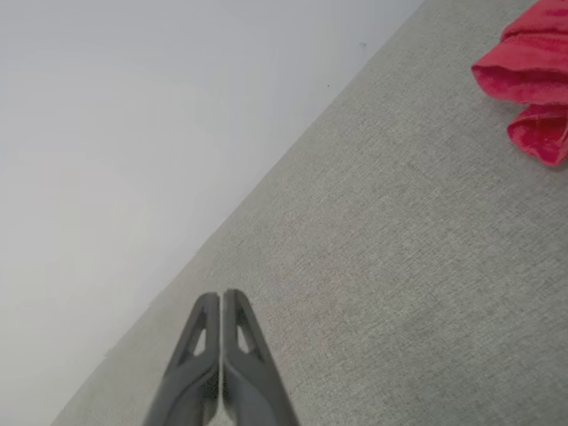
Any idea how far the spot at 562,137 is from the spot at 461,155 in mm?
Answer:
Around 53 mm
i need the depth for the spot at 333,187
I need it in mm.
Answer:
Around 319 mm
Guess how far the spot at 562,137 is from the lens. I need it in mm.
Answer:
Around 194 mm
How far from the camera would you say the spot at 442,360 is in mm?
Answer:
Around 187 mm
